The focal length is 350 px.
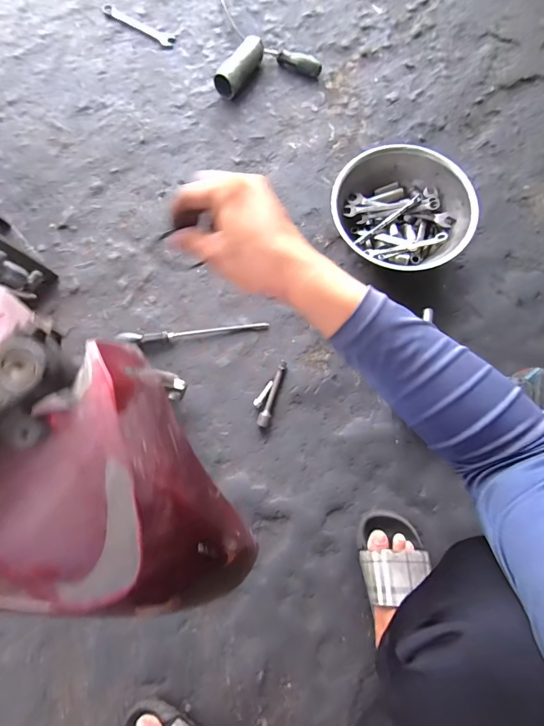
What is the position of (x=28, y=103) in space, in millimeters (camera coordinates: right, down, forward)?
(-558, -594, 792)

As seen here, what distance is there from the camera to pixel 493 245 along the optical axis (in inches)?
27.96

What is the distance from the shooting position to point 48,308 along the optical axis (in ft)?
2.275

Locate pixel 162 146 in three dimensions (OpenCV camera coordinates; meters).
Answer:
(-0.243, -0.480, 0.769)

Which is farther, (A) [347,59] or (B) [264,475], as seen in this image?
(A) [347,59]

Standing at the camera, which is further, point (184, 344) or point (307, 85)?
point (307, 85)

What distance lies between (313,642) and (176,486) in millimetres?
489

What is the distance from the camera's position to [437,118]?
2.535 ft

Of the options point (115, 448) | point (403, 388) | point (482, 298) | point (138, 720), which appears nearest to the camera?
point (115, 448)

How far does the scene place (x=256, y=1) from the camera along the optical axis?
83.9cm

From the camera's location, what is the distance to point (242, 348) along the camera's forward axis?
687mm

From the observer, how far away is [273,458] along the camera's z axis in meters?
0.644

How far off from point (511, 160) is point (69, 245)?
0.968m

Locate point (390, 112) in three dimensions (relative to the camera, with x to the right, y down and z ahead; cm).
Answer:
(26.8, -56.6, 78.0)

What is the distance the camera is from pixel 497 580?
0.244 m

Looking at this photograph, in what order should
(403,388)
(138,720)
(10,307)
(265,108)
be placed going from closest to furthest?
(403,388) < (10,307) < (138,720) < (265,108)

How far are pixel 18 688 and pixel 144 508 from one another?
1.998 ft

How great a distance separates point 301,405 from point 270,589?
1.047 ft

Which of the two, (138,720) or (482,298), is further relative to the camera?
(482,298)

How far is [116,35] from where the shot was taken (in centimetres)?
81.3

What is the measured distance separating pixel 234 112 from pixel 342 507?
34.24 inches

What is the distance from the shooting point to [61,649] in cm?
56.9

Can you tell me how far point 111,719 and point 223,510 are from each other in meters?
0.503
